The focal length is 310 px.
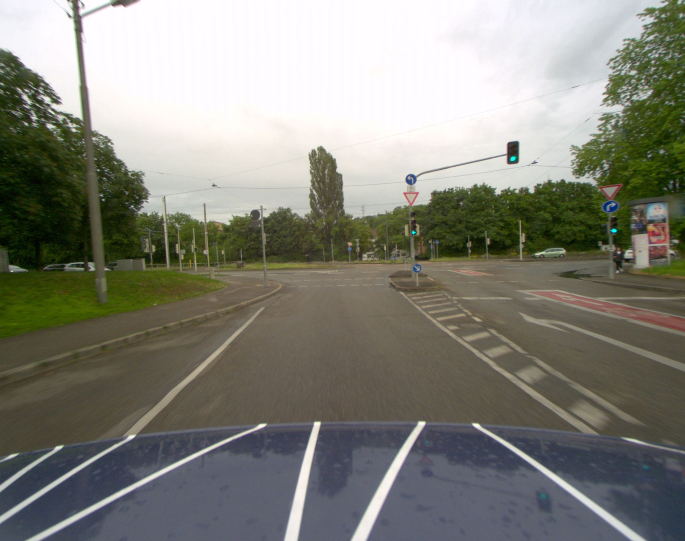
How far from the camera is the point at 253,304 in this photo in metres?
11.3

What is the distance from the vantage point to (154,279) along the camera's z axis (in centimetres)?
1422

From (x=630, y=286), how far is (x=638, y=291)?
768 mm

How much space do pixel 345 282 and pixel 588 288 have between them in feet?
38.6

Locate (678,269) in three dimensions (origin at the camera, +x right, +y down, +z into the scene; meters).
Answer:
(16.37, -0.05, 16.68)

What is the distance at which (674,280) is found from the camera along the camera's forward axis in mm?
15044

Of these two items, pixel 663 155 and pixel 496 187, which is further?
pixel 496 187

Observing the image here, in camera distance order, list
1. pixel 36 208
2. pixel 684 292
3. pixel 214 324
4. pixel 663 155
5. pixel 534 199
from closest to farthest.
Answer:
pixel 214 324 → pixel 36 208 → pixel 684 292 → pixel 663 155 → pixel 534 199

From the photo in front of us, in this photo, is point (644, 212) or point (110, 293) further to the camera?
point (644, 212)

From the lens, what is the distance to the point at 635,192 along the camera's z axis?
23.5m

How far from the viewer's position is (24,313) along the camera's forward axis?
738 cm

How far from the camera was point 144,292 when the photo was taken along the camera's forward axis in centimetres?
1164

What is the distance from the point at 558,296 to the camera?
12227mm

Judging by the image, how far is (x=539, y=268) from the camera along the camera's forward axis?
2650cm

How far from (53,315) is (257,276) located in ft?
60.1

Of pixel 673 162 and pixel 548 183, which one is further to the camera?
pixel 548 183

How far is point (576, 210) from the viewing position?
187ft

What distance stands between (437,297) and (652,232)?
48.1 ft

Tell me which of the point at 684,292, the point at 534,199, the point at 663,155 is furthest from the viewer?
the point at 534,199

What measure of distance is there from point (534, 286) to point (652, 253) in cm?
895

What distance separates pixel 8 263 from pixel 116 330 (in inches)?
1001

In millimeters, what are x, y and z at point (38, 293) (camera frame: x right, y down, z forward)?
(-9605, 715, 8935)

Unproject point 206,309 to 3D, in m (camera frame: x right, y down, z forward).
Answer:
(-4.61, 1.31, 10.05)
